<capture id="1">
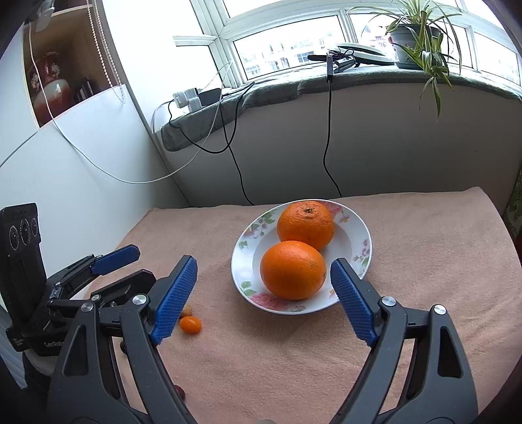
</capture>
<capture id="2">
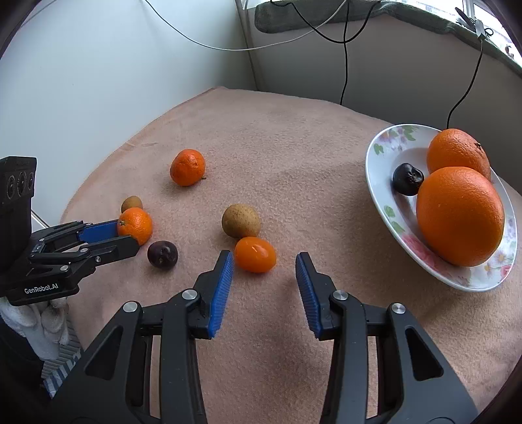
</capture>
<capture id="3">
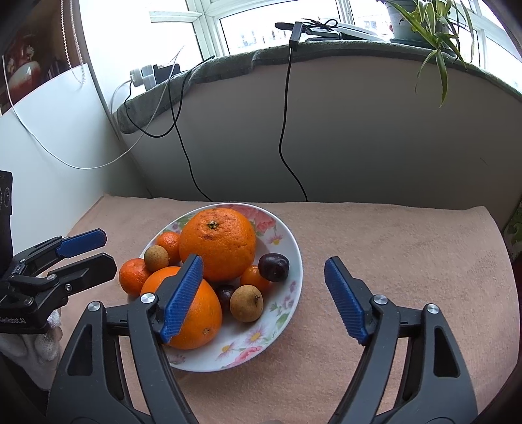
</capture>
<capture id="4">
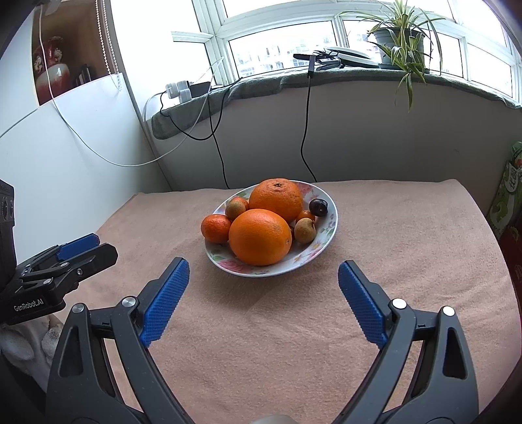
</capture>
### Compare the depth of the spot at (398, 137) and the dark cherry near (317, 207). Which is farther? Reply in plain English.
Probably the spot at (398, 137).

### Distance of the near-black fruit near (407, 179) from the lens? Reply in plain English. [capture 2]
Maybe 12.7 centimeters.

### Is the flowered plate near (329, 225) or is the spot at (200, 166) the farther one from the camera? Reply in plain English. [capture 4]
The spot at (200, 166) lies farther out.

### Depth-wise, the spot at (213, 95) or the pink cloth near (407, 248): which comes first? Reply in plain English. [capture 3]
the pink cloth near (407, 248)

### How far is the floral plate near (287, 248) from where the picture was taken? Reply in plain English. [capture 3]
Approximately 17.3 centimeters.

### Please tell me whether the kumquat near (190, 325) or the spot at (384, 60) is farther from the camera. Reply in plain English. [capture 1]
The farther one is the spot at (384, 60).

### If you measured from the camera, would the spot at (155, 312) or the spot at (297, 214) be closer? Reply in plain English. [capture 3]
the spot at (155, 312)

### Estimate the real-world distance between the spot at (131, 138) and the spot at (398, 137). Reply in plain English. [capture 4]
Just about 75.1 centimeters.

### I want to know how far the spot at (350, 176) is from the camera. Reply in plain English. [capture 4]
46.9 centimeters, roughly.

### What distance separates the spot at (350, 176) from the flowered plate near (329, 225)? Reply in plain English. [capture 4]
About 29.1 centimeters.

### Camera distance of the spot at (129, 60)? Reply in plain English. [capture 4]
It's about 42.4 centimeters away.

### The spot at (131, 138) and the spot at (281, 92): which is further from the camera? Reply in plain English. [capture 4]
Farther: the spot at (131, 138)

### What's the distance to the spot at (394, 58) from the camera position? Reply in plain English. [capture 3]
Roughly 18.8 centimeters from the viewpoint.

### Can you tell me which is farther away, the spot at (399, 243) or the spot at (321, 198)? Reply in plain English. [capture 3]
The spot at (321, 198).

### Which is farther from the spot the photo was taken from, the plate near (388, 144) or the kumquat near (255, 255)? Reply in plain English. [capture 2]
The plate, by depth.

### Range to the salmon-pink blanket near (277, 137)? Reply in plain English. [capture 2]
It's roughly 23.1 centimeters from the lens.

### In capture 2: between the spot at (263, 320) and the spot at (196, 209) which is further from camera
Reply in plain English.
The spot at (196, 209) is further away.

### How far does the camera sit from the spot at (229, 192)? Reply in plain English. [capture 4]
Looks like 41.1 centimeters.

